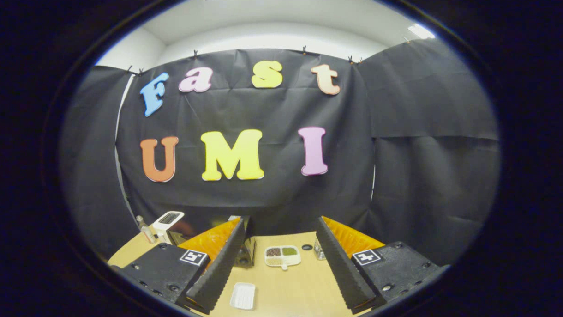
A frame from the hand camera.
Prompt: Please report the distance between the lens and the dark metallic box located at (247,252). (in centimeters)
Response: 41.0

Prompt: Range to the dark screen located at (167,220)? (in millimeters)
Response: 499

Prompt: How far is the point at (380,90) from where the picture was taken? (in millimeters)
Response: 723

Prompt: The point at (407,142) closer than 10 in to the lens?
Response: No.

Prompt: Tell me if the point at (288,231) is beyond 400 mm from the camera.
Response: Yes.

